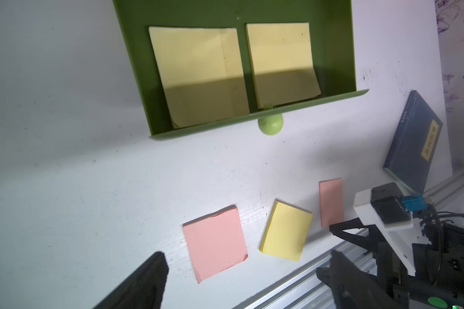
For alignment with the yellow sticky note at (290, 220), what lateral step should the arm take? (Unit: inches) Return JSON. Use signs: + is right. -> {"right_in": 2.4}
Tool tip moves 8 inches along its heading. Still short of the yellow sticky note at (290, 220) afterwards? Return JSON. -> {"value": false}
